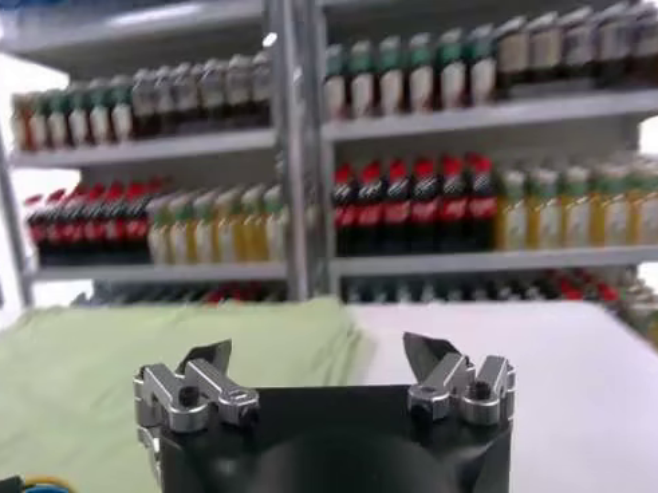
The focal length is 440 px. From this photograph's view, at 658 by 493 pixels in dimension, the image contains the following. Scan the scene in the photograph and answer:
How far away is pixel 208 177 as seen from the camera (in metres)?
1.034

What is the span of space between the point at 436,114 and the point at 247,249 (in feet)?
1.326

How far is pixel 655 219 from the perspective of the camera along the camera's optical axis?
729mm

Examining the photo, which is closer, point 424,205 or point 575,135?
point 424,205

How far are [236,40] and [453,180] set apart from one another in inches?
21.24

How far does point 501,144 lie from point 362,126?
1.124 ft

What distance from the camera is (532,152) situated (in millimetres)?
935

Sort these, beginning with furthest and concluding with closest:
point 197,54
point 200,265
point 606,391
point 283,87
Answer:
1. point 197,54
2. point 200,265
3. point 283,87
4. point 606,391

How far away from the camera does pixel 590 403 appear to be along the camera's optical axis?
34.8 centimetres

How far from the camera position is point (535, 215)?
75.7 centimetres

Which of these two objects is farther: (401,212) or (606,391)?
(401,212)

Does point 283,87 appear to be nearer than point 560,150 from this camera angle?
Yes

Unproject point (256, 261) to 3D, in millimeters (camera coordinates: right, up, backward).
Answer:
(-133, -28, -794)

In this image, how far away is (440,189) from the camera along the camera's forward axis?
788mm

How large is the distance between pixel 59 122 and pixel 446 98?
79.6 cm

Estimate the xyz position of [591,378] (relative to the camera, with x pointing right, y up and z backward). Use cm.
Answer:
(22.1, -11.1, -37.8)

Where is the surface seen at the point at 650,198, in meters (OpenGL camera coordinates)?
(0.515, 0.076, -0.722)

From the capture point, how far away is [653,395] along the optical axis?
355mm

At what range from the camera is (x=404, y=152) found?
0.960 m

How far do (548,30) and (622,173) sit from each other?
0.882 feet

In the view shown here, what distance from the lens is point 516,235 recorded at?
76.7 centimetres

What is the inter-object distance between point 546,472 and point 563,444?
0.032 meters

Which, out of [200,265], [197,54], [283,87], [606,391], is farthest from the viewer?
[197,54]
